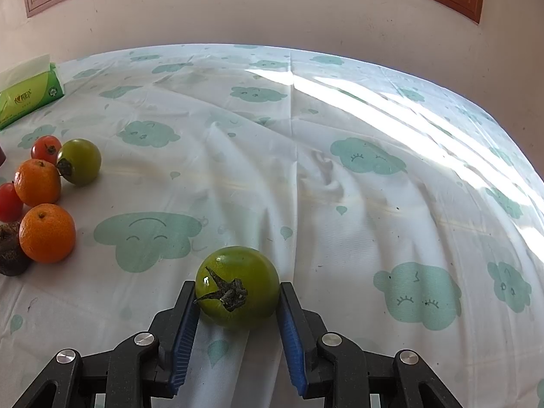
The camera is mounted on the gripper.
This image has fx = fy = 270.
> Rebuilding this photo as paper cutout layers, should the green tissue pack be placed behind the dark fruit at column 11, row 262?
Yes
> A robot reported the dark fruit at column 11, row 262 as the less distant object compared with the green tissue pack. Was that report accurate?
Yes
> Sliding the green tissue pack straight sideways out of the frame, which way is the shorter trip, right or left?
Left
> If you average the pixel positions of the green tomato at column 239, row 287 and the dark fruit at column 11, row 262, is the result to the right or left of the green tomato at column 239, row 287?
Left
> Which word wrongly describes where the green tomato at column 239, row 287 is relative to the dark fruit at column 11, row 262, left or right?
Left
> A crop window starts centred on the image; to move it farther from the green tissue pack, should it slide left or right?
Right
